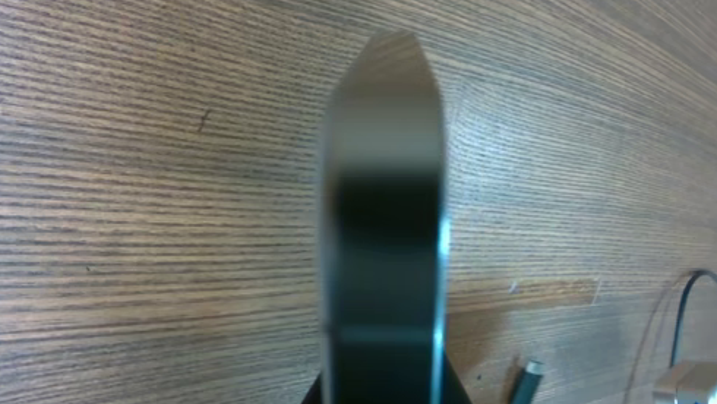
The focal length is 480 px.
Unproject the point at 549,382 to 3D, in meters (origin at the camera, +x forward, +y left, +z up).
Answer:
(0.280, -0.115, -0.108)

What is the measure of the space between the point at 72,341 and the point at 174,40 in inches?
3.44

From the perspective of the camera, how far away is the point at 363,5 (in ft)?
0.514

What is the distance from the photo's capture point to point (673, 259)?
13.23 inches

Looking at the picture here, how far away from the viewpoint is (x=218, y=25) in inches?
5.34

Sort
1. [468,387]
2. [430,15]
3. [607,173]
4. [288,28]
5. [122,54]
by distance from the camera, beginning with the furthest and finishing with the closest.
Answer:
[607,173] → [430,15] → [288,28] → [122,54] → [468,387]

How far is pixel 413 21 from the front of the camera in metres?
0.168

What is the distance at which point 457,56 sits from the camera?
0.597ft

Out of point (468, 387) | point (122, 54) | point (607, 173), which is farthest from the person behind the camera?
point (607, 173)

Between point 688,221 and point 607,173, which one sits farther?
point 688,221

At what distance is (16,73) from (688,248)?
0.410 meters

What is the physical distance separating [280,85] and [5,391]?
0.364ft

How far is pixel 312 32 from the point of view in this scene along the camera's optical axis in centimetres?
15.0

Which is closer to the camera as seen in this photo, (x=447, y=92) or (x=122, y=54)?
(x=122, y=54)

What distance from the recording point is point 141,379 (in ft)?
0.488

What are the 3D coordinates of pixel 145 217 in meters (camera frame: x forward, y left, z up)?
(0.139, 0.060, -0.004)

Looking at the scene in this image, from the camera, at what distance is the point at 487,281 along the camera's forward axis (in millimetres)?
224

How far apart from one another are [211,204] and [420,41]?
9.3cm

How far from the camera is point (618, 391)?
0.338m

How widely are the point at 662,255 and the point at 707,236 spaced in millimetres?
77

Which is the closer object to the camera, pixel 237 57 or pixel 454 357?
pixel 454 357

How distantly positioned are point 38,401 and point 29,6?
103mm

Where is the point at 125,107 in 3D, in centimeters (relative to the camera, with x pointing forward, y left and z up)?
(12.9, 6.2, 2.5)
